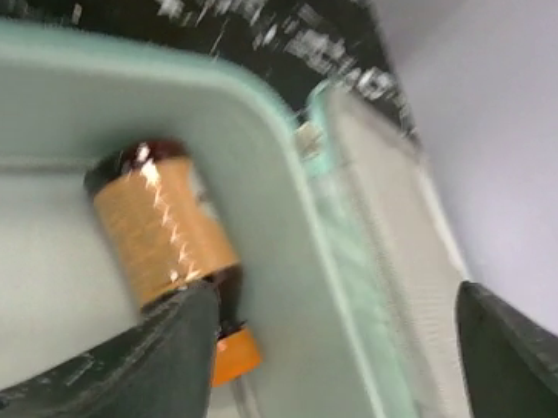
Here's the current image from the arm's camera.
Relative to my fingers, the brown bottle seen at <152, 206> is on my left.
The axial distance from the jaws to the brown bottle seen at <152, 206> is 0.072 m.
